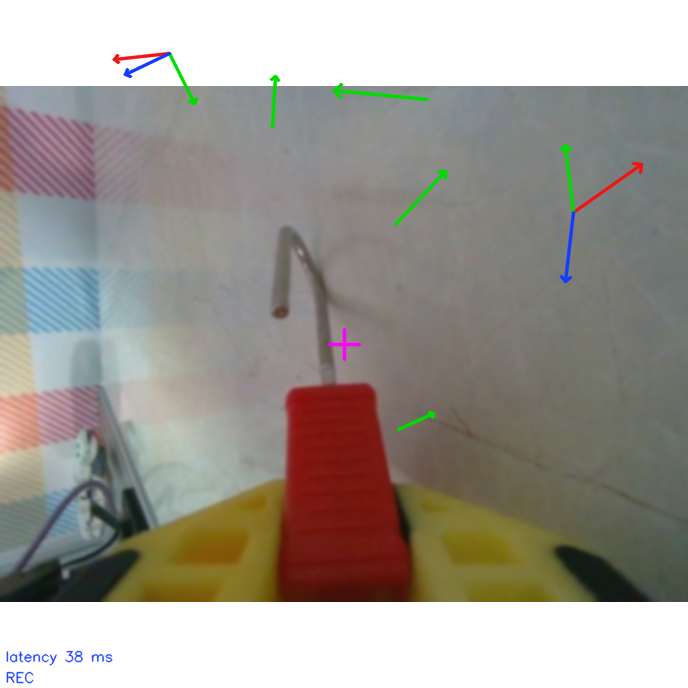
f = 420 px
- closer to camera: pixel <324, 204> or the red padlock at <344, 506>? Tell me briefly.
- The closer one is the red padlock at <344, 506>.
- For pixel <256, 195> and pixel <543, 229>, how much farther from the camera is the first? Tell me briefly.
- 9.1 centimeters behind.
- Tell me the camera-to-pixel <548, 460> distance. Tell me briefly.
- Its depth is about 8.5 centimeters.
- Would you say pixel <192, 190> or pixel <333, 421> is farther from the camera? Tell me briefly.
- Pixel <192, 190> is the farther one.
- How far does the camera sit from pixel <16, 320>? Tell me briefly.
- The depth is 52.4 centimeters.
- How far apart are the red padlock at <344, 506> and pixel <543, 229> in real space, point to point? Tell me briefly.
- Roughly 6.5 centimeters.
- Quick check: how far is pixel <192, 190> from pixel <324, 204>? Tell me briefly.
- Best guess: 12.6 centimeters.
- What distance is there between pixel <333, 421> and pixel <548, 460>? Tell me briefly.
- Around 4.5 centimeters, point to point.
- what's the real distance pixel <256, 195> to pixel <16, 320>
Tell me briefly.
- approx 51.1 centimeters
